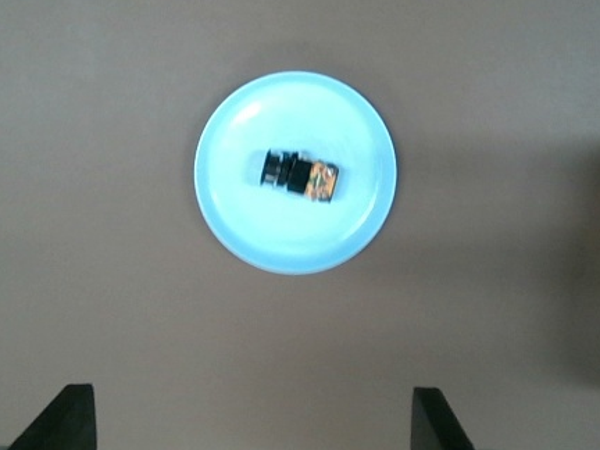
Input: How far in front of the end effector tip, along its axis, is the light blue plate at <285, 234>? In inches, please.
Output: 14.1
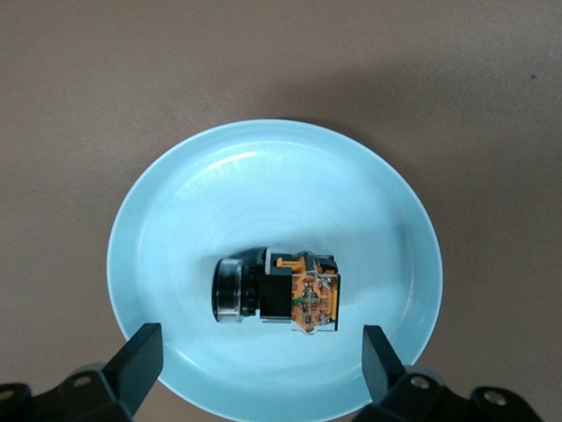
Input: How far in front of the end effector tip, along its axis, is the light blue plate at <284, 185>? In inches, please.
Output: 1.0
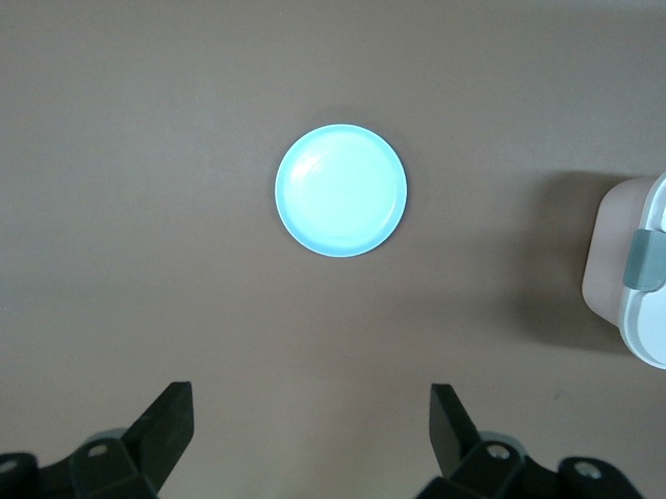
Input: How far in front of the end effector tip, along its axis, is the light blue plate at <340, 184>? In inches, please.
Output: 16.8
